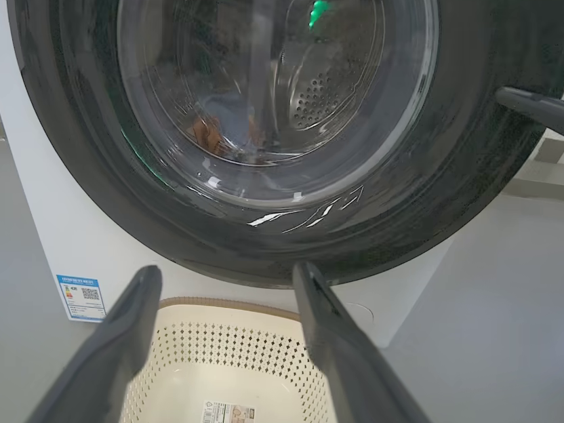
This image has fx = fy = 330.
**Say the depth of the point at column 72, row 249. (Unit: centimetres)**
approx. 43.6 centimetres

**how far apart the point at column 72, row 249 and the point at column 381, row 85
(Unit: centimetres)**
approx. 44.9 centimetres

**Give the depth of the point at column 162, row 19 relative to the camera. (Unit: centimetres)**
approx. 31.7 centimetres

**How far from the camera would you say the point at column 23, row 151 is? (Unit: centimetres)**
approx. 34.8 centimetres

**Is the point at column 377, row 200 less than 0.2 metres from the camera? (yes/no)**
no

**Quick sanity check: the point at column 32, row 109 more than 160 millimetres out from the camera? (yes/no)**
yes

